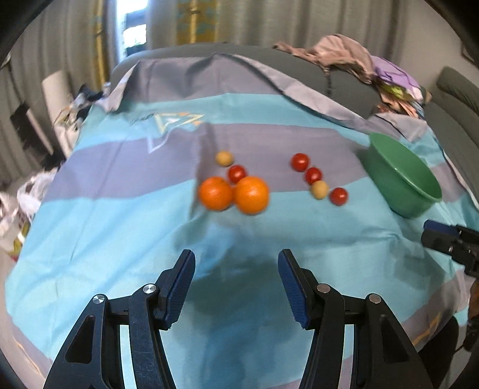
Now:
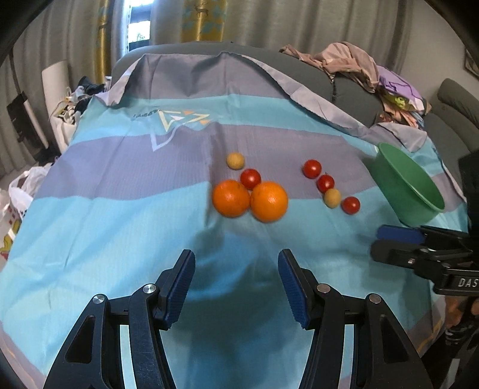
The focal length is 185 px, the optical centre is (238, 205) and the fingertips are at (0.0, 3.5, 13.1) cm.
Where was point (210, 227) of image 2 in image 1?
[193, 220]
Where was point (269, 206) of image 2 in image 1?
[250, 199]
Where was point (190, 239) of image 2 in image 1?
[176, 231]
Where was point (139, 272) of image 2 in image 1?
[134, 261]
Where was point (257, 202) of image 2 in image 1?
[238, 195]
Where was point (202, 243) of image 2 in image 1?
[186, 234]
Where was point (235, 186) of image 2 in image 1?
[219, 182]
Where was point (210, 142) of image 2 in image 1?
[199, 142]
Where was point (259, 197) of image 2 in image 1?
[240, 191]
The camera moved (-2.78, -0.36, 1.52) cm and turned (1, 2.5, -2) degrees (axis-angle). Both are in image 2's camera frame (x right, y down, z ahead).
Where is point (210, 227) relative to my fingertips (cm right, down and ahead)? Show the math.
In image 1: (193, 220)
Lens distortion: small
With the camera's turn undone = (193, 220) rotated by (-1, -2.5, 2) degrees = (184, 222)
Disparity in x = 184 - 210 = -26 px
Pixels from centre = 184 - 238 = -54 px
Depth = (focal length × move right - pixels from centre × move ahead) / disparity = (185 × (-2.78) - (-54) × 1.52) / (-26) = (-514.3 - (-82.08)) / (-26) = -432.22 / (-26) = 16.6 cm
Right of the camera = (x - centre x) × depth / focal length = (210 - 238) × 16.6 / 185 = -2.5 cm
Down from the camera = (y - centre y) × depth / focal length = (227 - 205) × 16.6 / 185 = 2.0 cm
From the fingertips = (right, down, depth) - fingertips = (-2.5, 2.0, 16.6) - (0.0, 3.5, 13.1) = (-2.5, -1.5, 3.5) cm
Between the fingers? no
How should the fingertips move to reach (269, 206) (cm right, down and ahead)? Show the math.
In image 1: (250, 199)
Lens distortion: small
With the camera's turn undone = (250, 199) rotated by (-1, -2.5, 2) degrees = (242, 203)
Disparity in x = 242 - 269 = -27 px
Pixels from centre = 242 - 238 = 4 px
Depth = (focal length × move right - pixels from centre × move ahead) / disparity = (185 × (-2.78) - 4 × 1.52) / (-27) = (-514.3 - 6.08) / (-27) = -520.38 / (-27) = 19.3 cm
Right of the camera = (x - centre x) × depth / focal length = (269 - 238) × 19.3 / 185 = 3.2 cm
Down from the camera = (y - centre y) × depth / focal length = (206 - 205) × 19.3 / 185 = 0.1 cm
From the fingertips = (right, down, depth) - fingertips = (3.2, 0.1, 19.3) - (0.0, 3.5, 13.1) = (3.2, -3.4, 6.2) cm
Between the fingers? no
